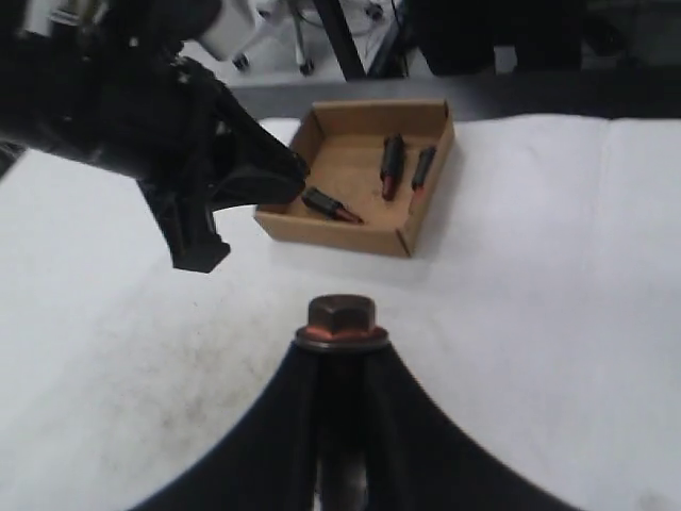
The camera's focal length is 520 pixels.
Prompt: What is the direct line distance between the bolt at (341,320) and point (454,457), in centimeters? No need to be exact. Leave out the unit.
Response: 4

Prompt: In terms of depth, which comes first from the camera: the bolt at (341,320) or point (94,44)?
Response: bolt at (341,320)

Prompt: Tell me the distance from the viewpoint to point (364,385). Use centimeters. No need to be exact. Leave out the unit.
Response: 10

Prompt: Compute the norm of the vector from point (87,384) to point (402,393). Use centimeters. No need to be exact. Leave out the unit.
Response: 48

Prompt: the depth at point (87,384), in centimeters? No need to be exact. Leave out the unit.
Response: 49

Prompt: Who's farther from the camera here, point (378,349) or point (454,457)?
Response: point (378,349)

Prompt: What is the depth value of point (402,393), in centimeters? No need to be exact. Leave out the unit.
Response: 9

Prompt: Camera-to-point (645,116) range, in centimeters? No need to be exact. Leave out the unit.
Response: 46

